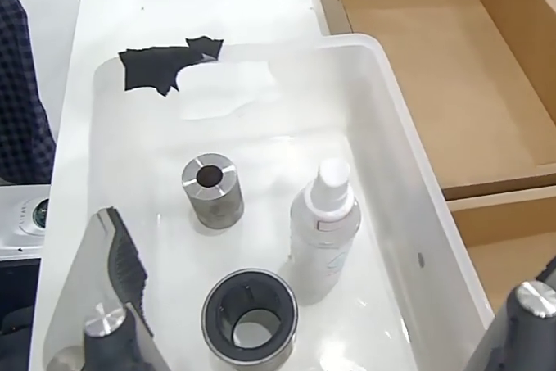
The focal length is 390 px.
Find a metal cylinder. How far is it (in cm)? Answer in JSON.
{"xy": [208, 179], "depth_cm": 28.0}
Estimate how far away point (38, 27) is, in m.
1.183
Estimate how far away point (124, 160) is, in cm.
28.7
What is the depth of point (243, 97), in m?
0.302
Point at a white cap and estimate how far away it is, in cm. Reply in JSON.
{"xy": [328, 197], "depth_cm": 18.2}
